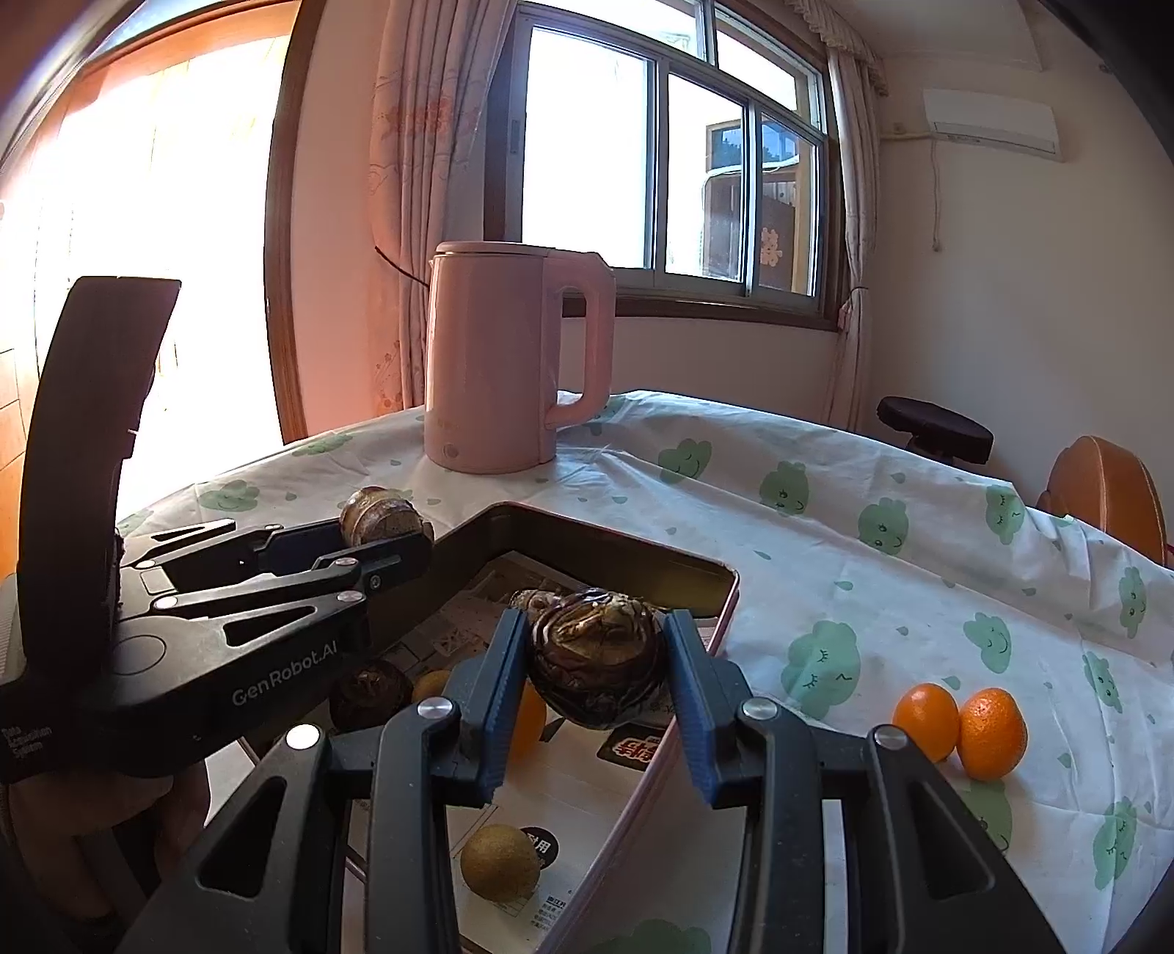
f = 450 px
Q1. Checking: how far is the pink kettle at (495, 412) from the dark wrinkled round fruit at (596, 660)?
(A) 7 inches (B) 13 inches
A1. B

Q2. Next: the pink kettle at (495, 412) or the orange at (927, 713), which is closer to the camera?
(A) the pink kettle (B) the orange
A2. B

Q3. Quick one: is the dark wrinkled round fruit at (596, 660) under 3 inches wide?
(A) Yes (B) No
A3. A

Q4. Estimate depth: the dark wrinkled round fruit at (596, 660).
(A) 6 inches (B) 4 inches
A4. B

